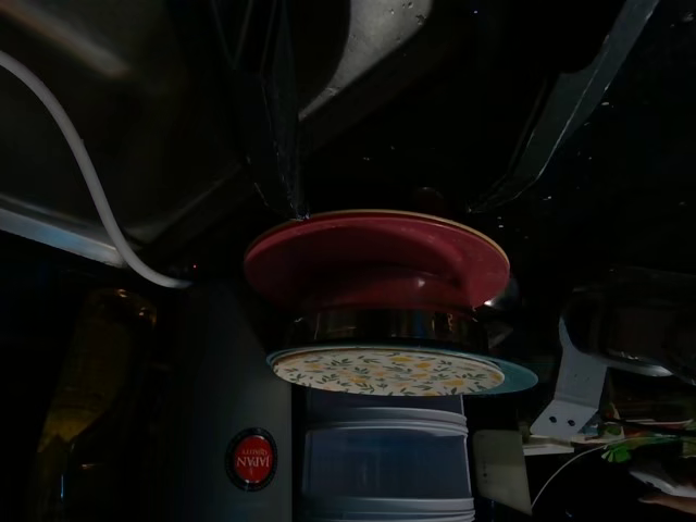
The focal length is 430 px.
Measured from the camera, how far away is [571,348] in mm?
407

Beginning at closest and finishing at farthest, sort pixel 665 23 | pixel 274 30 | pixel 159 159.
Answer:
1. pixel 274 30
2. pixel 665 23
3. pixel 159 159

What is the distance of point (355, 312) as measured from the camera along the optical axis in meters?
0.284

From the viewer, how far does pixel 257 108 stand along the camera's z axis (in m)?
0.073

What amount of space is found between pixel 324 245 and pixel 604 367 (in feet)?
0.992

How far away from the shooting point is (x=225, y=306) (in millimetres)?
398

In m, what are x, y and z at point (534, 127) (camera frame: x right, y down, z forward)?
(0.032, -0.025, 0.074)

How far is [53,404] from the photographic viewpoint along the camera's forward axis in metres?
0.406

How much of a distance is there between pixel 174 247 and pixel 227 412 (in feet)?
0.549

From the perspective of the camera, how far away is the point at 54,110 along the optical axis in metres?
0.360

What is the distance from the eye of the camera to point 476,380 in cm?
33.4

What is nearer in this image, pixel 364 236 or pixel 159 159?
pixel 364 236

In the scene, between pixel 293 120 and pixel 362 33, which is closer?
pixel 293 120

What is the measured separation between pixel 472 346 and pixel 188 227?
0.277 metres

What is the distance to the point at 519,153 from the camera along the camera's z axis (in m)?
0.081

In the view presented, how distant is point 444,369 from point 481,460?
0.490 m

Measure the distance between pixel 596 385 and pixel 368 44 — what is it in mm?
363

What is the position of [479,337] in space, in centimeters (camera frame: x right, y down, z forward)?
(8.9, 4.6, 29.4)

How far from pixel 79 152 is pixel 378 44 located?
0.901ft

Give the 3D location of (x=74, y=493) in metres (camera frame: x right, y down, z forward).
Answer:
(-0.238, 0.195, 0.373)

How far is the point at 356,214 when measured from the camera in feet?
0.874

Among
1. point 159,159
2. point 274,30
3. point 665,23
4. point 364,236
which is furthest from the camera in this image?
point 159,159

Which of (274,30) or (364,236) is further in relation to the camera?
(364,236)
